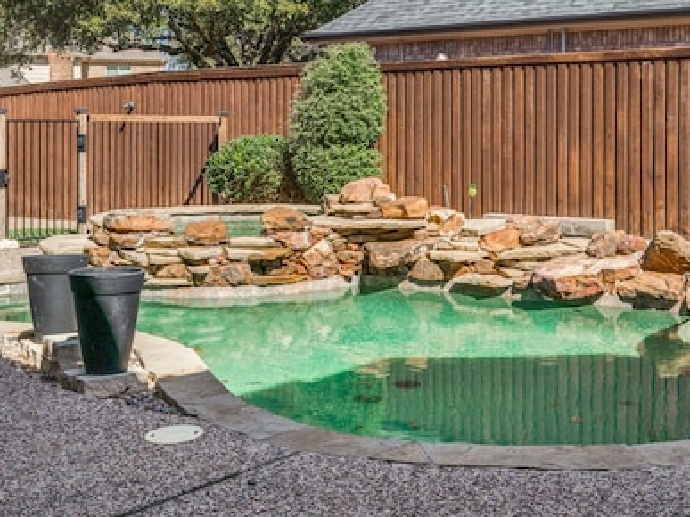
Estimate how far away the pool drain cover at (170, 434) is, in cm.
412.9
